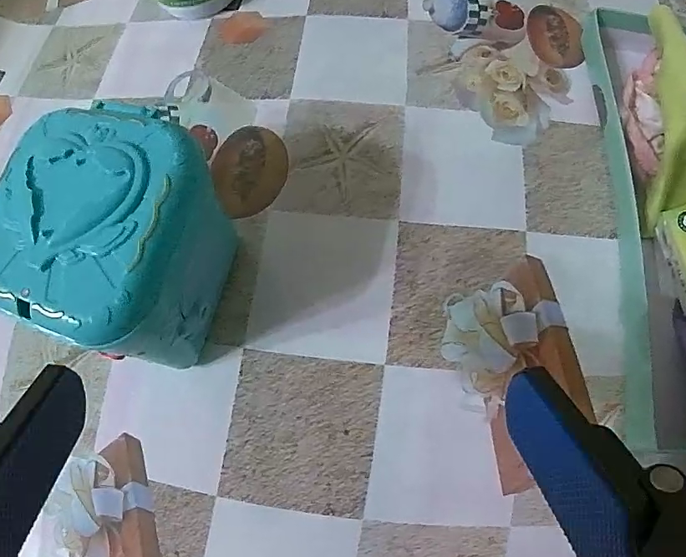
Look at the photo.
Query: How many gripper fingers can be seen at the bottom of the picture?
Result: Two gripper fingers.
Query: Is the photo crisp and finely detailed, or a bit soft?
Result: The photo is a bit soft and grainy, with fine details not very crisp.
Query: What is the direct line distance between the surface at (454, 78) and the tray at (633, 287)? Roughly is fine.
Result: about 6 inches
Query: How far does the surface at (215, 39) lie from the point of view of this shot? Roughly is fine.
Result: about 11 inches
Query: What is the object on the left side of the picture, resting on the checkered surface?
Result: It is a teal box with rounded corners and a raised heart-shaped design on it.
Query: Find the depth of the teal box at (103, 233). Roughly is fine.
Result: about 6 inches
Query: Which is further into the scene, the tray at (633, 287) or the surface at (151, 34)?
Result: the surface at (151, 34)
